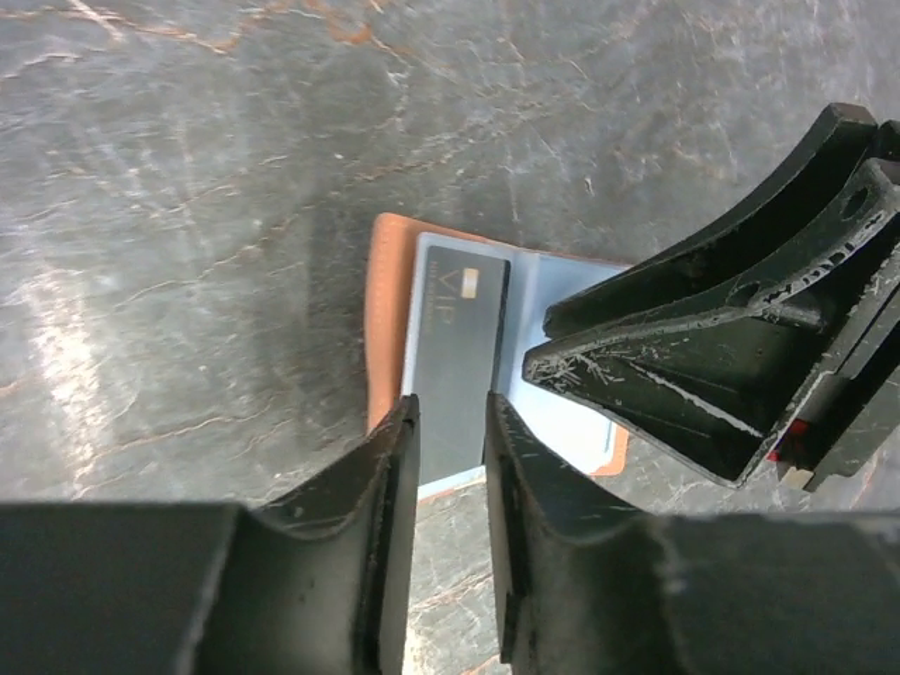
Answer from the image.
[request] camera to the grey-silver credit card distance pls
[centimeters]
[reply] 22 centimetres
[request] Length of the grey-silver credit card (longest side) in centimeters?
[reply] 10 centimetres
